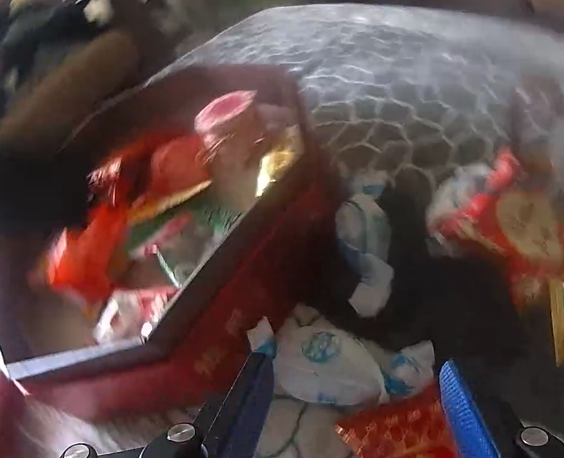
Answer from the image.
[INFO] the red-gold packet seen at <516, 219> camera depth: 14.5 centimetres
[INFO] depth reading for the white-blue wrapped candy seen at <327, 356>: 14.9 centimetres
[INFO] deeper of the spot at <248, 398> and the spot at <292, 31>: the spot at <292, 31>
